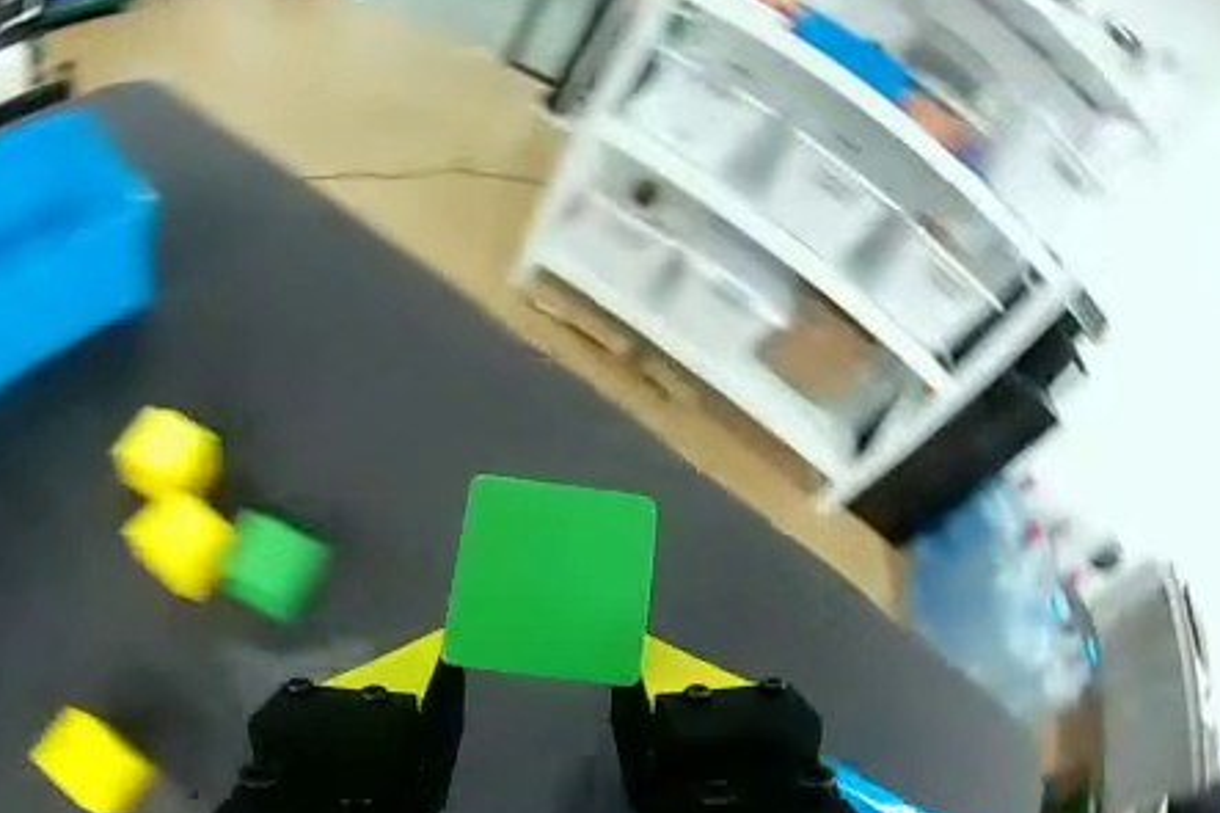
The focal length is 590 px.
Along the camera's viewing axis, the small green cube is 84 mm out.
For the small green cube, the width is 30 mm.
